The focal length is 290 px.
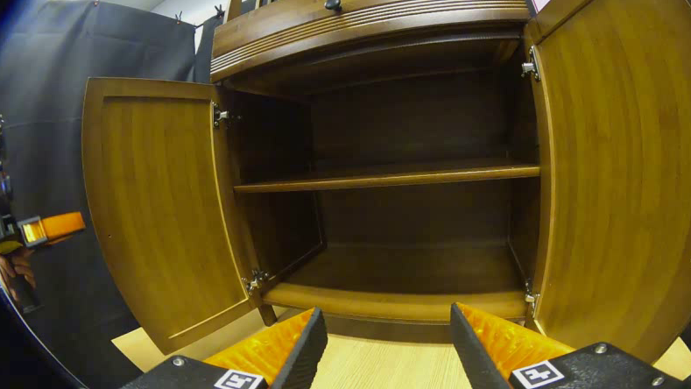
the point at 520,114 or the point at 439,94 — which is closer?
the point at 520,114

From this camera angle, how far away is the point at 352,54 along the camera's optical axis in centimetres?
39.0

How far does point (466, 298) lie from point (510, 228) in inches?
11.83

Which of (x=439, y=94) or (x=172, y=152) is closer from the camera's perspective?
(x=172, y=152)

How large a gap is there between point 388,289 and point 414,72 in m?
0.535

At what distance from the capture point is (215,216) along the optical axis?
508mm

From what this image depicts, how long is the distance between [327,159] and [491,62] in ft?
1.823

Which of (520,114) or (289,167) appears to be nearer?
(520,114)

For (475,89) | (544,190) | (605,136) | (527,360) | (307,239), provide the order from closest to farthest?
(527,360), (605,136), (544,190), (475,89), (307,239)

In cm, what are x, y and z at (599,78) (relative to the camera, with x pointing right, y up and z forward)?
(21.1, 10.9, 14.1)

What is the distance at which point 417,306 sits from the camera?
0.498m

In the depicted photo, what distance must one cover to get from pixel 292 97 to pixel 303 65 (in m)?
0.303

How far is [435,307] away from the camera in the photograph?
1.582 ft

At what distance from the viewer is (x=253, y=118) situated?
0.587m

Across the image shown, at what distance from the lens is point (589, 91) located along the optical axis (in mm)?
164

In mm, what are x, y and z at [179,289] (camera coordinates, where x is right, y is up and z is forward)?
(-306, -197, 417)

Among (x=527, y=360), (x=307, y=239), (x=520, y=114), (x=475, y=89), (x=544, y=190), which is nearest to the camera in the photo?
(x=527, y=360)

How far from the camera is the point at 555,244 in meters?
0.285

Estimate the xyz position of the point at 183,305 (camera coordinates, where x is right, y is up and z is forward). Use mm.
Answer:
(-304, -234, 418)

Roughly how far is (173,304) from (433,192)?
706 mm

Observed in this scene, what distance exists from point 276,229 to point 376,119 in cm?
43.4

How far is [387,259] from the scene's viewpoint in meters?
0.752

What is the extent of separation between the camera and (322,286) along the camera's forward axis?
633 millimetres
